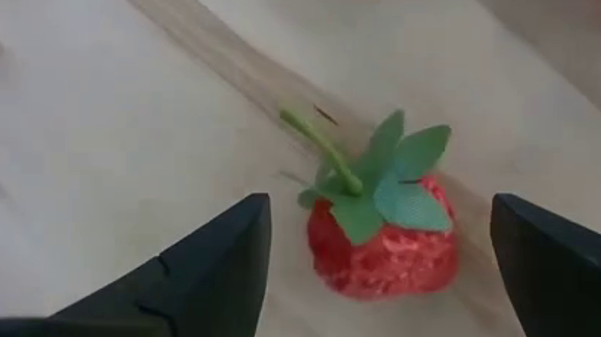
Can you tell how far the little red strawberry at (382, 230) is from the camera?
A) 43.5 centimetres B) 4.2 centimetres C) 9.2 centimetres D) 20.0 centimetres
C
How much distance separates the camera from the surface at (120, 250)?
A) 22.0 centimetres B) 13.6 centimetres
B
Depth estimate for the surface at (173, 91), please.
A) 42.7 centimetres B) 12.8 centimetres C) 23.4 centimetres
B
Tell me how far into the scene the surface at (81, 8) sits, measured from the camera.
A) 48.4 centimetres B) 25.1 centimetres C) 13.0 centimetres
C
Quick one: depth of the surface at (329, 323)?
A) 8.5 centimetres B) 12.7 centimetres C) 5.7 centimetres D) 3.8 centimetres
B
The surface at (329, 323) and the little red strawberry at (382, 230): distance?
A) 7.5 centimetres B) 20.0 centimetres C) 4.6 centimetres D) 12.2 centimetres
C
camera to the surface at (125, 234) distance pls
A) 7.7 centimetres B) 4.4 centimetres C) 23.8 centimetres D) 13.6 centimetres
D
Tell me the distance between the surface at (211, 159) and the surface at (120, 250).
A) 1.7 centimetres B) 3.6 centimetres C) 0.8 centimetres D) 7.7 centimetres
B
